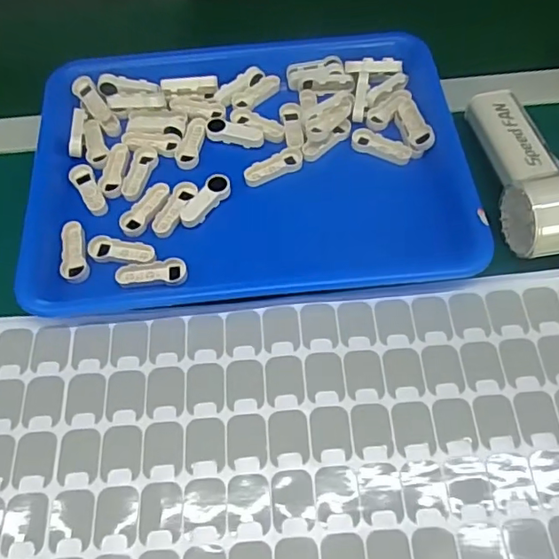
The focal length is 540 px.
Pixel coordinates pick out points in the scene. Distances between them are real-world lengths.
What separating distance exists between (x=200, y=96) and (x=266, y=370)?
260 mm

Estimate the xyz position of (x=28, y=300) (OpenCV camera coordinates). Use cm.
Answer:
(-17.1, 1.4, 37.1)

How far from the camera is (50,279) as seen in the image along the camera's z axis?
0.393 m

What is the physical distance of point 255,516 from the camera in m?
0.321

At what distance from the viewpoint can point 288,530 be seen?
31.5 cm

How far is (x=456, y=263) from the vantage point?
38.7cm

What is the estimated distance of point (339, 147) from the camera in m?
0.454

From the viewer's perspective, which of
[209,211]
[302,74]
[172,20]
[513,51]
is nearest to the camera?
[209,211]

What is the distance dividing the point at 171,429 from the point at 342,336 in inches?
5.04

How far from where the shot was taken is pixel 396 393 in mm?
354

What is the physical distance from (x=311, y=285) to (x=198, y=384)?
113 mm

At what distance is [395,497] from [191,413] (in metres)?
0.136

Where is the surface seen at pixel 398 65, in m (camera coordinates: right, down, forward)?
(0.106, -0.190, 0.482)

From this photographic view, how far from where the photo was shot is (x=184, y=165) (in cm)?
44.9

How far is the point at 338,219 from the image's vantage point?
438mm

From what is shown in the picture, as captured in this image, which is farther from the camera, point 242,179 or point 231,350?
point 242,179

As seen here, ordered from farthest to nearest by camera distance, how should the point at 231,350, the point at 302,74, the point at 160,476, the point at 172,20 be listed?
1. the point at 172,20
2. the point at 302,74
3. the point at 231,350
4. the point at 160,476

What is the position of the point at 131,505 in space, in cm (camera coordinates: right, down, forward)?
(-8.9, 13.5, 32.6)

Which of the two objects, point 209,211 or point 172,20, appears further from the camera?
point 172,20

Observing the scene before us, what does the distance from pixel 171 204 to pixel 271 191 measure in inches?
3.18

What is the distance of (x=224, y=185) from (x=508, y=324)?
233mm

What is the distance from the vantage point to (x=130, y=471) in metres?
0.337

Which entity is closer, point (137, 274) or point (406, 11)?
point (137, 274)
